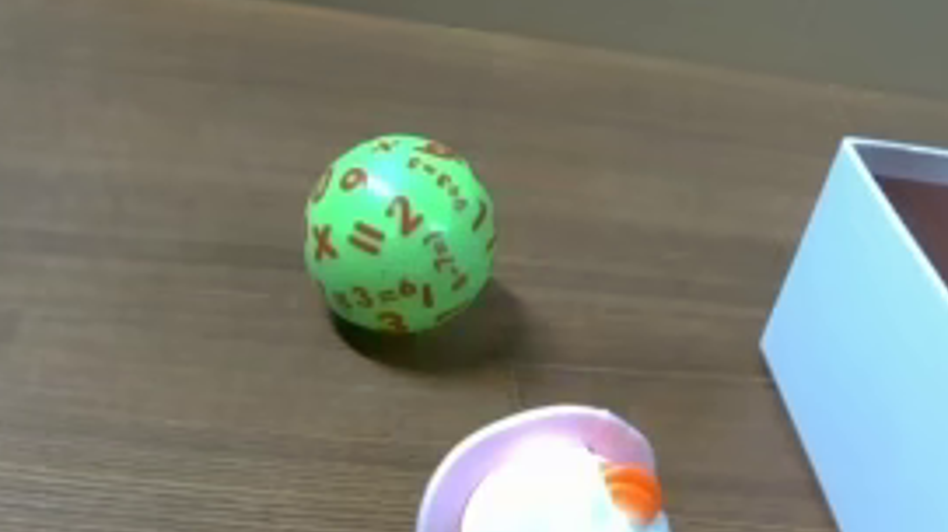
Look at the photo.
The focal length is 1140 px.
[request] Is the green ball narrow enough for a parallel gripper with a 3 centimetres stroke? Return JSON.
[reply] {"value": false}
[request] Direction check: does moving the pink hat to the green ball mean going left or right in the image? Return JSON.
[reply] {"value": "left"}
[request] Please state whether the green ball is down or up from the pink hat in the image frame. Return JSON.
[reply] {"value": "up"}
